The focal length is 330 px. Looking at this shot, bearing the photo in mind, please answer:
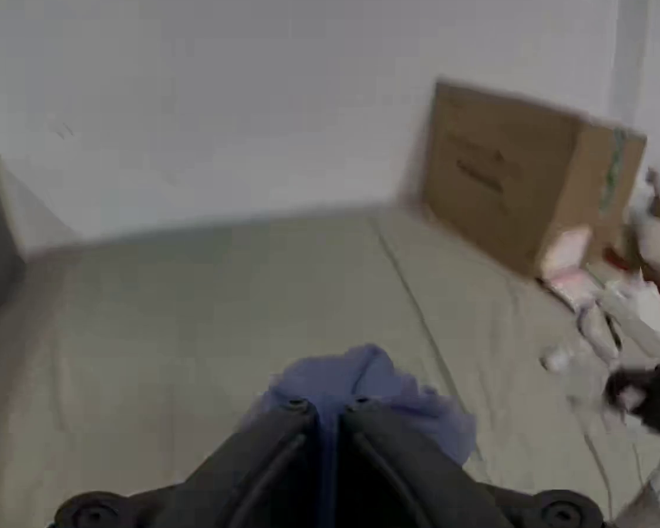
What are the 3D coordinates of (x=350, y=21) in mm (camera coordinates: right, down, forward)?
(66, -753, 858)

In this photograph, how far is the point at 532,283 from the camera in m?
0.852

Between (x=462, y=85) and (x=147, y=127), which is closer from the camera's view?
(x=147, y=127)

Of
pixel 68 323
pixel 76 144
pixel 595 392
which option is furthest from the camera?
pixel 76 144

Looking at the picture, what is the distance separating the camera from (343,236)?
100.5 cm

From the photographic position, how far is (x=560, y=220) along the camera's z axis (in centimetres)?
76.6

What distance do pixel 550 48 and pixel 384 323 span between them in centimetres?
144.1

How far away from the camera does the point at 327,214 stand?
113.1 centimetres

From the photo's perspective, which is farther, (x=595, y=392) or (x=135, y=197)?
(x=135, y=197)

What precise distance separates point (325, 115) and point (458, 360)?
82.7 centimetres

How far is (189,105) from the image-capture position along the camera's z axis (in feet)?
2.768

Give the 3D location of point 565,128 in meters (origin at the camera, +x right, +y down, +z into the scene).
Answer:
(0.585, -0.327, 0.648)

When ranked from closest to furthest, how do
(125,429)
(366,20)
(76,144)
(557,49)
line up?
1. (125,429)
2. (76,144)
3. (366,20)
4. (557,49)

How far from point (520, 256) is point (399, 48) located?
2.558 feet

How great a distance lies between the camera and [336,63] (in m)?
0.925

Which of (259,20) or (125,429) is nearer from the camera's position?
(125,429)

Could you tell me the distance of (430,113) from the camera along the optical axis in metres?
1.133

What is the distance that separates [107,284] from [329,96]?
0.860 metres

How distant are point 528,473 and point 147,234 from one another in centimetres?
114.3

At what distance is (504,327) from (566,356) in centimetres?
16.3

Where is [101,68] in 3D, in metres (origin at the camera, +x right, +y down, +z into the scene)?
(-0.642, -0.539, 0.681)

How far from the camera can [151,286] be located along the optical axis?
2.478ft

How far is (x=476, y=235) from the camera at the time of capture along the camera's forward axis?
104.1 centimetres
